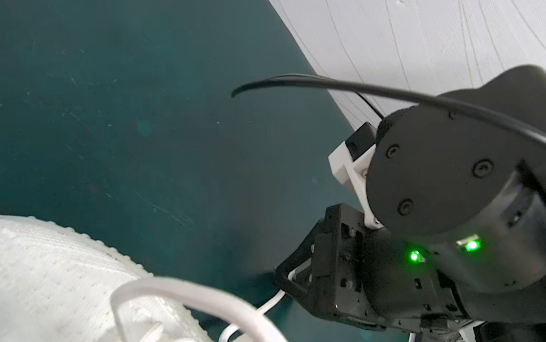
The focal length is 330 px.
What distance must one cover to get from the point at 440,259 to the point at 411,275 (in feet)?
0.209

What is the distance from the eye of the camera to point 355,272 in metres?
0.201

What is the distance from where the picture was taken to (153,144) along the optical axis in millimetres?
266

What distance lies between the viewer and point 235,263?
0.854 feet

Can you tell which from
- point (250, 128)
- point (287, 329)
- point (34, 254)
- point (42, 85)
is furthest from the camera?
point (250, 128)

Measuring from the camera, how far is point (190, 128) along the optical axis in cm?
30.2

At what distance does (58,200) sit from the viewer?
0.653 feet

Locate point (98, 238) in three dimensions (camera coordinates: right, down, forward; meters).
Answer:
(-0.106, 0.039, 0.203)

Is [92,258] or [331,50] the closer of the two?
[92,258]

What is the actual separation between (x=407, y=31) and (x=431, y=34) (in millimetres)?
39

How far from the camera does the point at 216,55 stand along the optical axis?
0.386 metres

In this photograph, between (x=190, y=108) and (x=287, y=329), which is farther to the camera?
(x=190, y=108)

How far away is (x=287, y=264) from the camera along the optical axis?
257mm

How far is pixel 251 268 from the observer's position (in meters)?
0.268

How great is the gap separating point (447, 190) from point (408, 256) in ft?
0.259

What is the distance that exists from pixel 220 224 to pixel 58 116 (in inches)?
5.10

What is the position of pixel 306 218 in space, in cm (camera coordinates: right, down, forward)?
(3.8, 5.0, 35.2)

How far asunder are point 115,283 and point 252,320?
119mm

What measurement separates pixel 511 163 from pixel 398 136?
49mm

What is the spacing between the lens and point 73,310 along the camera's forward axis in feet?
0.474

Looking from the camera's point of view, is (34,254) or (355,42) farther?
(355,42)

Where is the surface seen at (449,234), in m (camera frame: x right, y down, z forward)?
(0.061, 0.021, 0.109)

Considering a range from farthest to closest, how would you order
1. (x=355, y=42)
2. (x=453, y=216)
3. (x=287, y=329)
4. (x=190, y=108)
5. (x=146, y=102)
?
(x=355, y=42) > (x=190, y=108) > (x=146, y=102) > (x=287, y=329) > (x=453, y=216)
